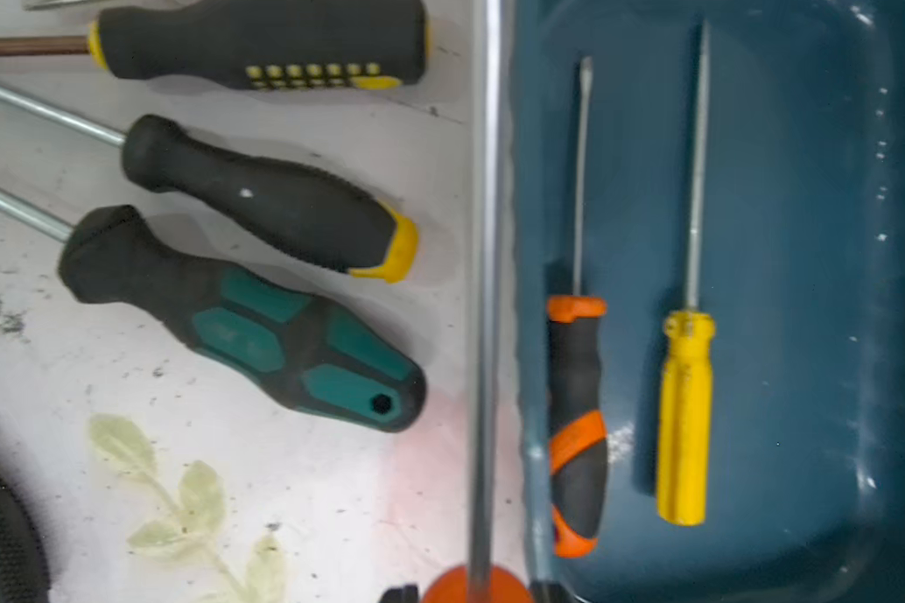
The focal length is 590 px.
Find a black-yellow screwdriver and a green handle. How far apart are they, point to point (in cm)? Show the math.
Black-yellow screwdriver: pixel (269, 39), depth ≈ 16.4 cm
Green handle: pixel (281, 334), depth ≈ 16.6 cm
Difference across the image ≈ 7.7 cm
Depth difference = 16.6 − 16.4 = 0.2 cm
Straight-line distance = √(difference across the image² + depth difference²) = √(7.7² + 0.2²) = 7.7 cm
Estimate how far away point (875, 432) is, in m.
0.225
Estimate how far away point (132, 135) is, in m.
0.168
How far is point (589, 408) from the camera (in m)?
0.192
